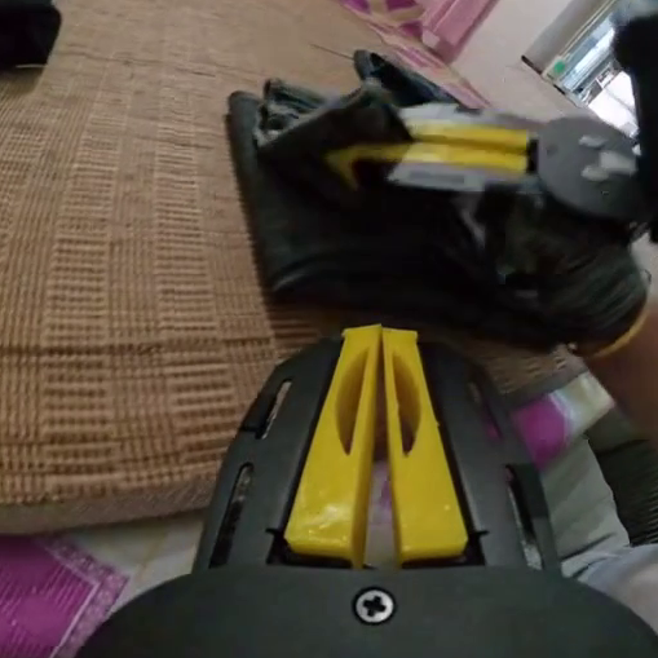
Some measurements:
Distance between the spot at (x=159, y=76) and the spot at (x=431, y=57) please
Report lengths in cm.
About 216.6 centimetres, straight-line.
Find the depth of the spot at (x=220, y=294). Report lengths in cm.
The spot at (x=220, y=294) sits about 27.2 centimetres away.
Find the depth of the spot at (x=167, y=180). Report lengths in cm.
It's roughly 30.8 centimetres from the lens.
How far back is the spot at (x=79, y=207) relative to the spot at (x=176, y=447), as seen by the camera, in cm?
Estimated 4.7 centimetres.
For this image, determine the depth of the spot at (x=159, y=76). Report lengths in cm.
39.8 centimetres.
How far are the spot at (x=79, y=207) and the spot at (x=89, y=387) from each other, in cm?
Roughly 15.1 centimetres in a straight line.
